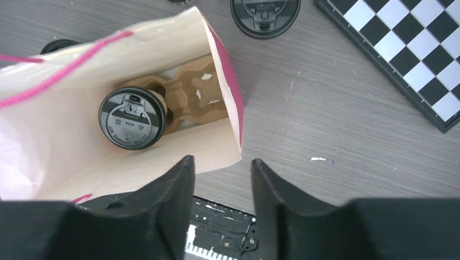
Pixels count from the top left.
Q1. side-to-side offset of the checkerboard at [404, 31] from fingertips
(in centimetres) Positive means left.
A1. -28.9

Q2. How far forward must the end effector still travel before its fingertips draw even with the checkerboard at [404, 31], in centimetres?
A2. 28.1

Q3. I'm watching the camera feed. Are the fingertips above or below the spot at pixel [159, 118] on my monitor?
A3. below

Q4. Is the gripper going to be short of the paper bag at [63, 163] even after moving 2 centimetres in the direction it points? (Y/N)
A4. Y

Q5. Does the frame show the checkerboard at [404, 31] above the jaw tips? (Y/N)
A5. Y

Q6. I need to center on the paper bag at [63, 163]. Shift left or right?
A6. left

